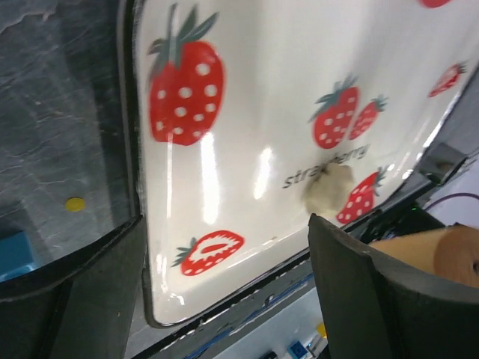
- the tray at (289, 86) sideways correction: Right 1.4 inches
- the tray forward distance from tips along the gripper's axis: 3.1 inches
